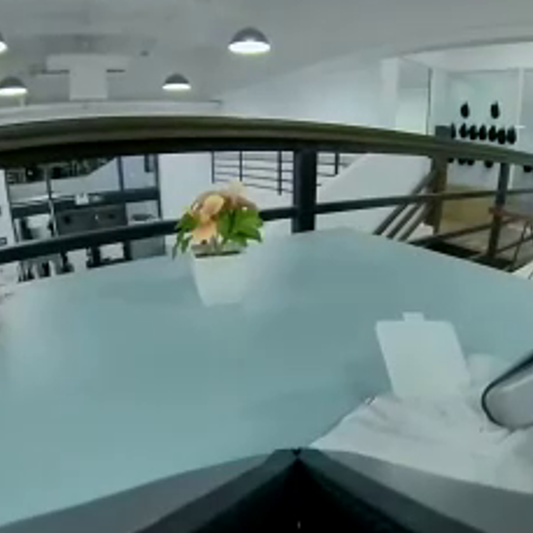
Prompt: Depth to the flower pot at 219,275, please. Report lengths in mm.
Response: Its depth is about 419 millimeters.

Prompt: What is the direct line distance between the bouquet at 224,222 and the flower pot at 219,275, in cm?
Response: Best guess: 6.5 centimeters.

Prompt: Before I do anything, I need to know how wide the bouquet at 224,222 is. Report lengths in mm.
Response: It measures about 99 millimeters.

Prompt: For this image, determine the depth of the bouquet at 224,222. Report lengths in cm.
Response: The depth is 40.9 centimeters.

